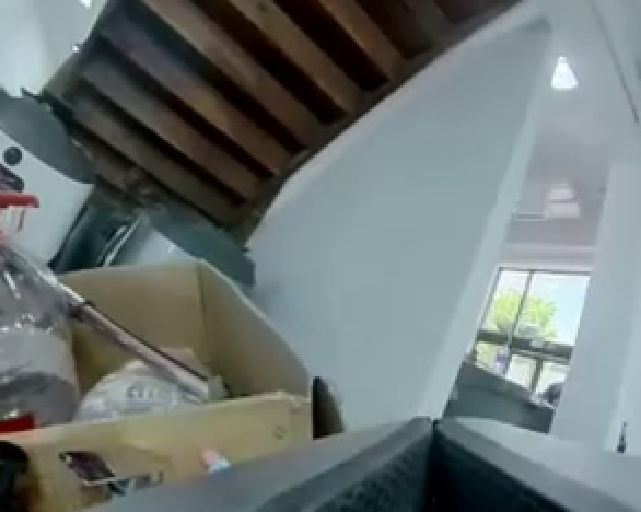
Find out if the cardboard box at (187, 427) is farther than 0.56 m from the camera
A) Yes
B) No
B
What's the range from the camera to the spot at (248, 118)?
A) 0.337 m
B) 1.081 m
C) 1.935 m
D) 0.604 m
C
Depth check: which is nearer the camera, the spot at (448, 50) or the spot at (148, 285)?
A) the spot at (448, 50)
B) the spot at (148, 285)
B
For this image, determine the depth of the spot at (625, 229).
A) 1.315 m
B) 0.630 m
A
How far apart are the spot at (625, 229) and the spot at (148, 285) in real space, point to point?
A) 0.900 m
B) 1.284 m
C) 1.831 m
C
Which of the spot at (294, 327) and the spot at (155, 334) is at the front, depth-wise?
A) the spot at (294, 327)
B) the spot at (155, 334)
B
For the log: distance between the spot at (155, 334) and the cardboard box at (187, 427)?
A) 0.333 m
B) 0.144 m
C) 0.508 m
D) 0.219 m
C
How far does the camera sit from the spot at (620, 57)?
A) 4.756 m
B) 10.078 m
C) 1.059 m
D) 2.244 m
C
